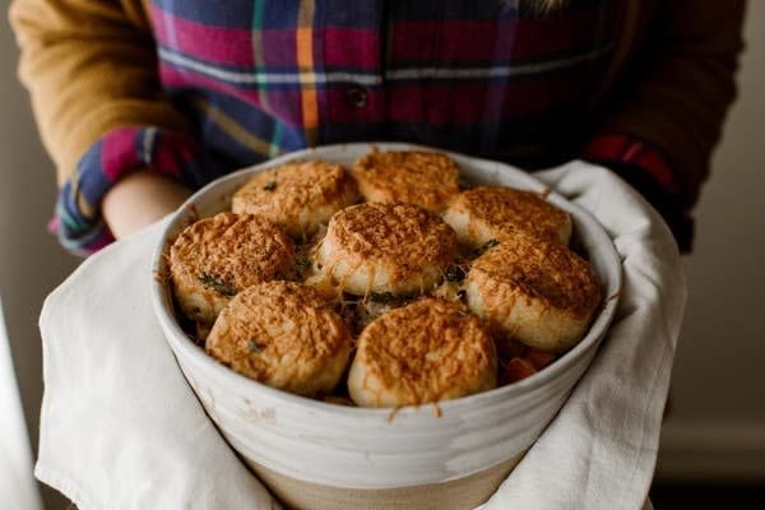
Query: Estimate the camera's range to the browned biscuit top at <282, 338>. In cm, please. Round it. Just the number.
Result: 59
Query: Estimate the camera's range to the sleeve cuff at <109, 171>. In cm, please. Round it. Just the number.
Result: 79
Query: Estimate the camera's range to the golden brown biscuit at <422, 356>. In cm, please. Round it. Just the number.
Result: 59
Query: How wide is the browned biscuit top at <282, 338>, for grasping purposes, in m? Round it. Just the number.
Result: 0.06
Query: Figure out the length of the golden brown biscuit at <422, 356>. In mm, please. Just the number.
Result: 69
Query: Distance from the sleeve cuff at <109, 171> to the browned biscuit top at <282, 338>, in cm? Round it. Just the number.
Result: 25
